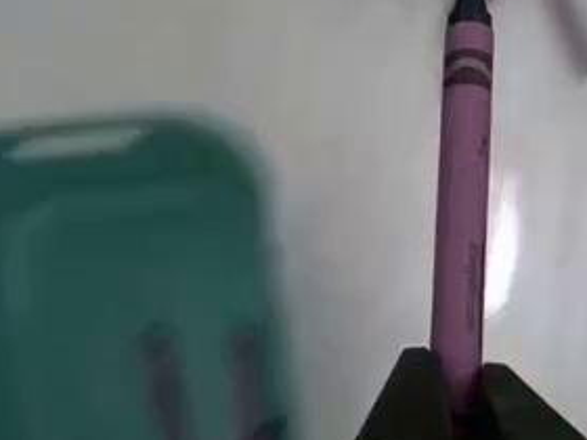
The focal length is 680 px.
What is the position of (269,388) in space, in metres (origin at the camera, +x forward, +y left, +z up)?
(0.331, 0.011, -0.083)

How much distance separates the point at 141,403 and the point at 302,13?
0.205m

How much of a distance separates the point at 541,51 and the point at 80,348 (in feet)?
0.892

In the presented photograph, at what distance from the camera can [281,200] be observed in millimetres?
341

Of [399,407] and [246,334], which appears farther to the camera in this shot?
[246,334]

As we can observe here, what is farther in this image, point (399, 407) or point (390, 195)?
point (390, 195)

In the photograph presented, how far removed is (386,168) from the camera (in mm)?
342

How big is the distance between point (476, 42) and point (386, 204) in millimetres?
224

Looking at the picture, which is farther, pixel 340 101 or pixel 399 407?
pixel 340 101

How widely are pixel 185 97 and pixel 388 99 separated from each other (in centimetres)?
9.9

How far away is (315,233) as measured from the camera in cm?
34.0

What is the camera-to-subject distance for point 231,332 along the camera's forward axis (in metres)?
0.332

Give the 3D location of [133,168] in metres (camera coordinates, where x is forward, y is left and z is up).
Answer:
(0.320, 0.070, 0.022)

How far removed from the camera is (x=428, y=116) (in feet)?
1.123

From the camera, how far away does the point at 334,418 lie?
33.2 cm

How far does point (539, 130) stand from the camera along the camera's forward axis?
0.347 metres

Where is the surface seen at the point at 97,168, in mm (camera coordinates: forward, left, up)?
(315, 84, 22)

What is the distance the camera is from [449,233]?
0.351 feet

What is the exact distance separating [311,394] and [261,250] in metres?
0.076

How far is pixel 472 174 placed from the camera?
0.110 metres

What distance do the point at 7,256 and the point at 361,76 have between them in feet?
0.612
